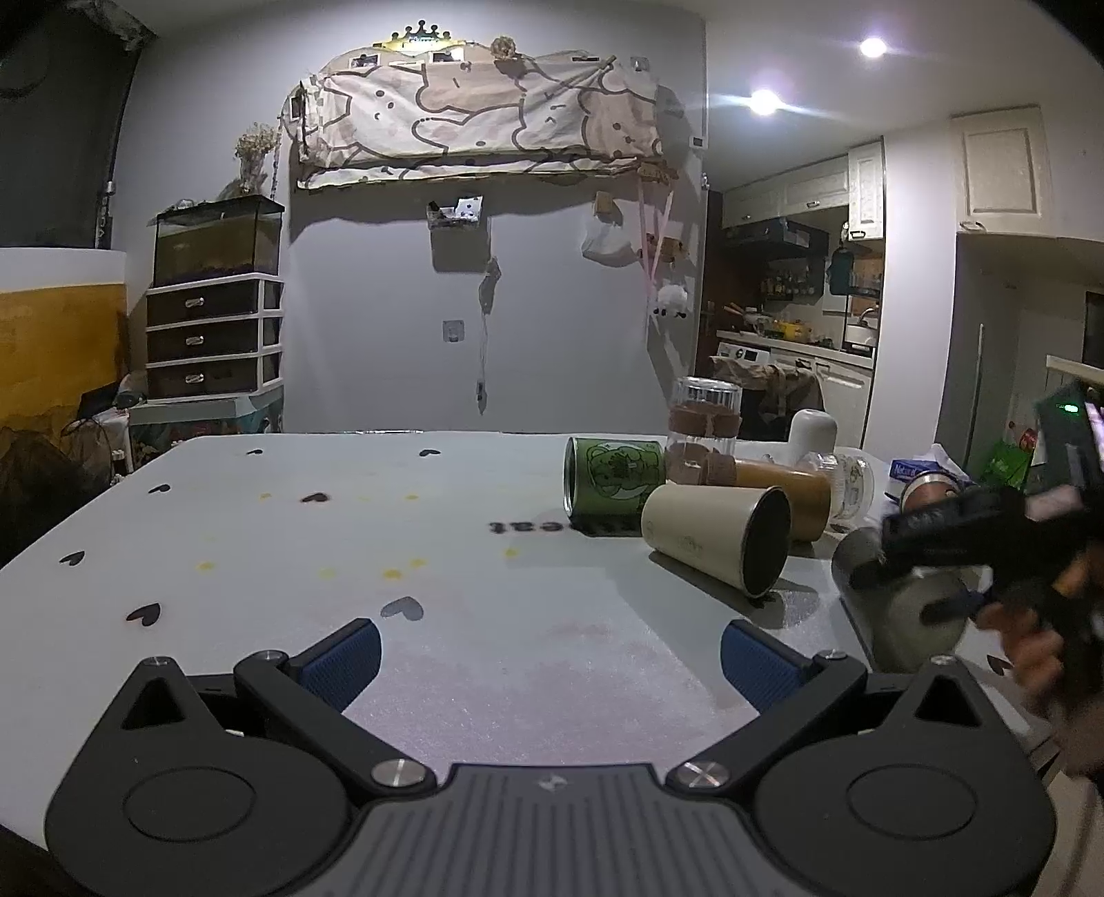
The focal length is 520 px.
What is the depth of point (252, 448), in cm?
64.5
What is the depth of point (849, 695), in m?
0.078
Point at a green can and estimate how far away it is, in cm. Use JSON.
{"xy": [611, 477], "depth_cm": 45.0}
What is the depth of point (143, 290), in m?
1.044
